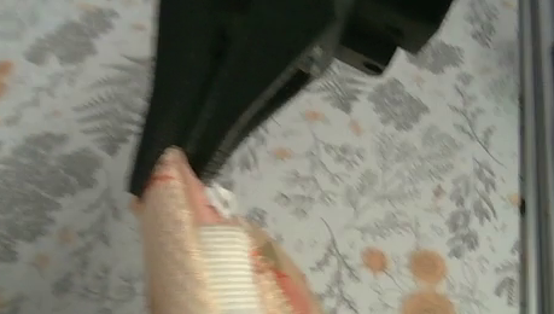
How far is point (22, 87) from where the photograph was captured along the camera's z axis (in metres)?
0.559

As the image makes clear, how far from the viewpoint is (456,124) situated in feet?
1.657

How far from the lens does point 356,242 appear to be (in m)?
0.421

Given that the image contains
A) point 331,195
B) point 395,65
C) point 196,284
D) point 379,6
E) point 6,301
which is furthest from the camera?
point 395,65

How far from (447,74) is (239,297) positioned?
47.8 centimetres

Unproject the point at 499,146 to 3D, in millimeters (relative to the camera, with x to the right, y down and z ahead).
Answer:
(199, -9, 485)

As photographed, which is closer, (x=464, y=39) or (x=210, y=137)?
(x=210, y=137)

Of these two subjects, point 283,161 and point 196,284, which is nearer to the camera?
point 196,284

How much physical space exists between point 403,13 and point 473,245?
304 mm

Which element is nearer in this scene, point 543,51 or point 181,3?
point 181,3

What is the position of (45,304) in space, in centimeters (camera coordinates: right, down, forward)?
(-17.8, 11.3, 38.5)

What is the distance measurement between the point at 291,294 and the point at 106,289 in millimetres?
289

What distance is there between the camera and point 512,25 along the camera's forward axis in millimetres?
607

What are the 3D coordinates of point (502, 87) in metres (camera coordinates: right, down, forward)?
(0.224, -0.069, 0.538)

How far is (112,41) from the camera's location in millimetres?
611

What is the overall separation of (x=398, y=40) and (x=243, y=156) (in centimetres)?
32.3

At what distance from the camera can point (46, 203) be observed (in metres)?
0.450

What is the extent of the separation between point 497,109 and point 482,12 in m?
0.166

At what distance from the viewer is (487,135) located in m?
0.494

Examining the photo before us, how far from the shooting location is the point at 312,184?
46.1 cm

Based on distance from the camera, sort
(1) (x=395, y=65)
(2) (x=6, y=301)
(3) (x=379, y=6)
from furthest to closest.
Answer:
(1) (x=395, y=65) → (2) (x=6, y=301) → (3) (x=379, y=6)

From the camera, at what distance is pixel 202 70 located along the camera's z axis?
0.144 meters

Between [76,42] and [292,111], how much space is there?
28.6 cm
